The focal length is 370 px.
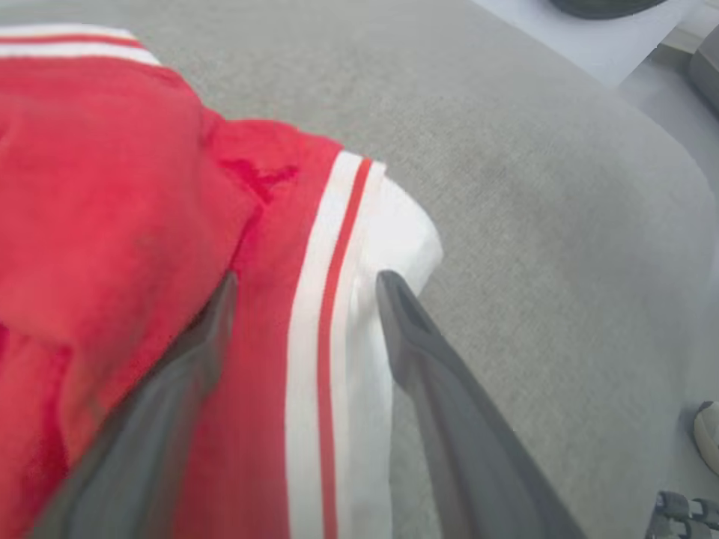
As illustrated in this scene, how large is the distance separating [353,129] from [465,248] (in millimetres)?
89

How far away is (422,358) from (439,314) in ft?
0.310

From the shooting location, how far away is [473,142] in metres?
0.238

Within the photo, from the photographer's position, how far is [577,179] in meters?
0.264

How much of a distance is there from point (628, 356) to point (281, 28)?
29.2 centimetres

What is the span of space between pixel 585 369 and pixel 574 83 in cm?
27.7

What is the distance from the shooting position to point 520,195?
9.05 inches

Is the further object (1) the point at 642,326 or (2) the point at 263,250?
(1) the point at 642,326

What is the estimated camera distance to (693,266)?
0.896 feet

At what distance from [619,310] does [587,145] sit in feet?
0.453

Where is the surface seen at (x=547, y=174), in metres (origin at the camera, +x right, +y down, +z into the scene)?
(0.123, -0.063, 0.253)

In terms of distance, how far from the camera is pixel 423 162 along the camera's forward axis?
20.9 cm

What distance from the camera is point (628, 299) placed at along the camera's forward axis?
229mm

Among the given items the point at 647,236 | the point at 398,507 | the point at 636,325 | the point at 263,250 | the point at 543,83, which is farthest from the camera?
the point at 543,83

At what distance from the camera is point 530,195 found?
0.770 ft

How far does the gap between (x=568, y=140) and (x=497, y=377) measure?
0.208 metres

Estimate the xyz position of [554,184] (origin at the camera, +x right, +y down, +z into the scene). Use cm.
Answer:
(12.6, -5.6, 25.0)

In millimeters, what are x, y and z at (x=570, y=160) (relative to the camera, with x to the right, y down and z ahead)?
(148, -78, 272)

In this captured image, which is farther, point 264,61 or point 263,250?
point 264,61

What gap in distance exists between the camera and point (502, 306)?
185 millimetres

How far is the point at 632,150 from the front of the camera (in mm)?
312

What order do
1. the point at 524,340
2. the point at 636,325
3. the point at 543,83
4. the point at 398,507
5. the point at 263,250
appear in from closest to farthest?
the point at 263,250 < the point at 398,507 < the point at 524,340 < the point at 636,325 < the point at 543,83
